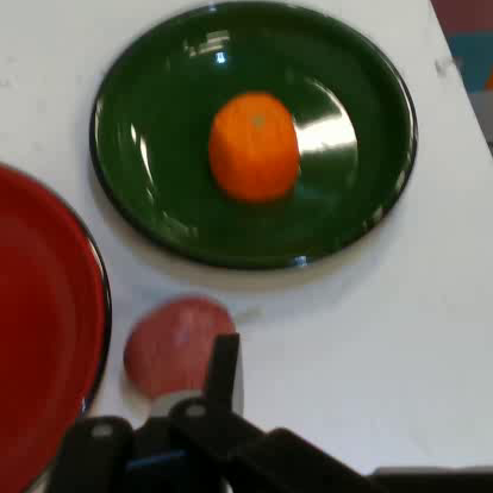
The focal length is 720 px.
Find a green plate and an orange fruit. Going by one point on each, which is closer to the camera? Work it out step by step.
Green plate: at (345, 97), depth: about 53.7 cm
Orange fruit: at (254, 153), depth: about 46.3 cm
Comparison: 46.3 < 53.7
Closer to the camera: orange fruit
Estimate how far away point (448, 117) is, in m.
0.538
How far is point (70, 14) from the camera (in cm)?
58.2
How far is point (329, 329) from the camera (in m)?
0.452
